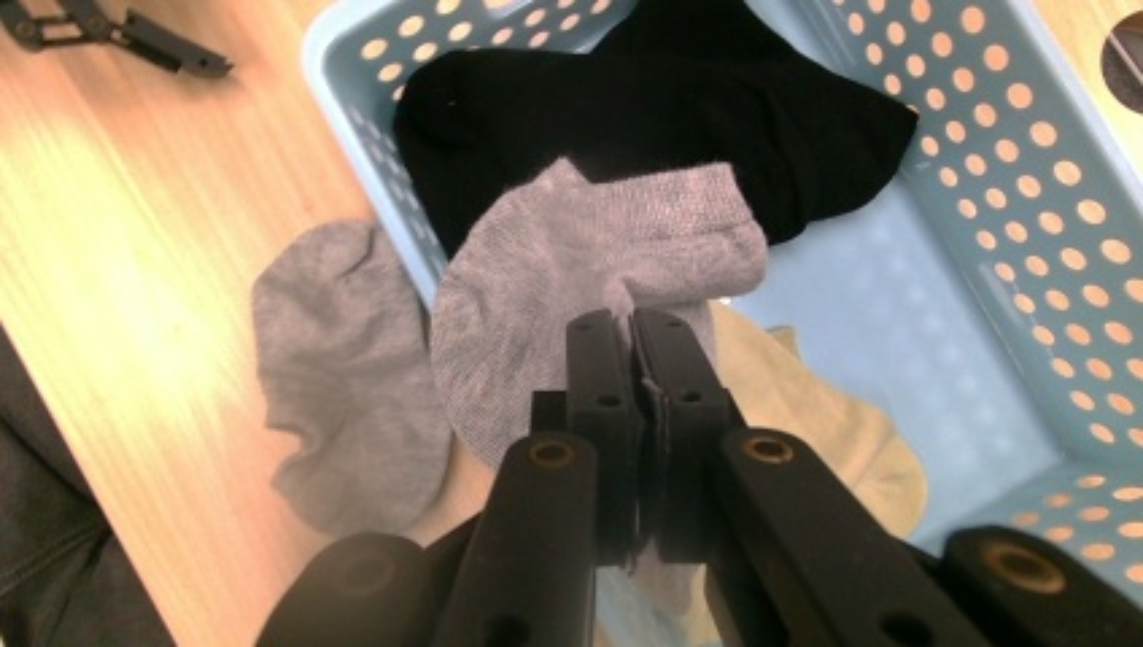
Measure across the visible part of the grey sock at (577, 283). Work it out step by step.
Physical size: about 8.3 cm
Edges: (434, 368), (738, 189)
Size in pixels = sqrt((738 - 434)^2 + (368 - 189)^2) = 353 px
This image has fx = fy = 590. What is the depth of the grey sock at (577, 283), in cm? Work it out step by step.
Depth = focal length * physical size / size in pixels = 590 * 8.3 / 353 = 13.9 cm
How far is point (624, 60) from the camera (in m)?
0.250
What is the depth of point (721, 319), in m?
0.245
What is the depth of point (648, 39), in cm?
25.3
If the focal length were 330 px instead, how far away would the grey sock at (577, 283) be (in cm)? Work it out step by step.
Depth = focal length * physical size / size in pixels = 330 * 8.3 / 353 = 7.8 cm
